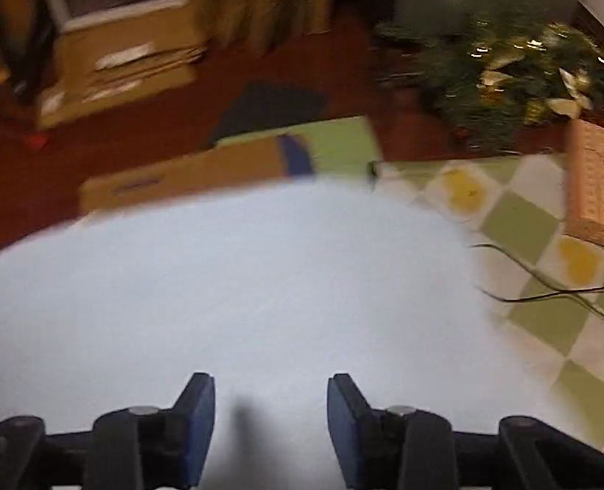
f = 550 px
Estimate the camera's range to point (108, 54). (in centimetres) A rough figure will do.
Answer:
Close to 130cm.
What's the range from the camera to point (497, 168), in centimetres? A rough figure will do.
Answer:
109cm or so.
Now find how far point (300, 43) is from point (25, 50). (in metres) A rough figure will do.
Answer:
My estimate is 0.76m.
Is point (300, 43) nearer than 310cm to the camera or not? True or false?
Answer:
True
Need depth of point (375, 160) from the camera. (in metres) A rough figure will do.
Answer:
Roughly 1.11m from the viewpoint.
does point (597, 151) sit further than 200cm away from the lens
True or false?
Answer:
False
